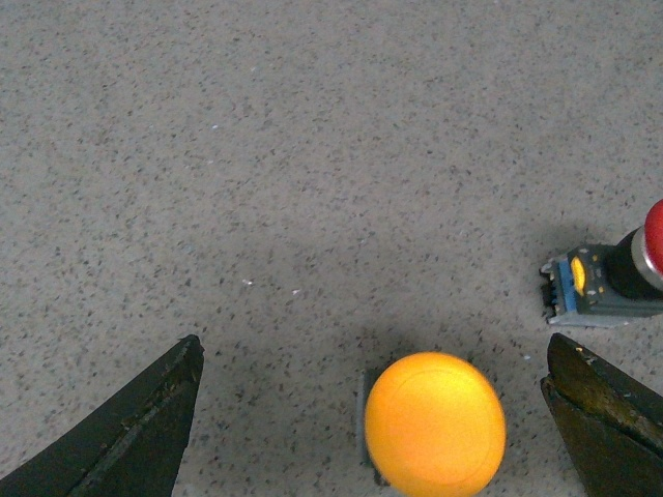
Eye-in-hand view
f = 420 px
I need the actual distance from the spot at pixel (133, 41) to the yellow button at (435, 422), not the on-screen one. Round it. 0.26 m.
The spot at pixel (397, 97) and the spot at pixel (123, 31): distance? Round it. 0.17 m.
Which has the larger depth value, the yellow button at (435, 422) or the spot at pixel (630, 39)? The spot at pixel (630, 39).
What's the distance from my viewpoint to the spot at pixel (397, 97)? Round it. 0.24 m.
The spot at pixel (270, 147): more than 0.3 m from the lens or not? No.
Now find how far the spot at pixel (53, 407) is from the spot at pixel (630, 39). Round it. 0.39 m.
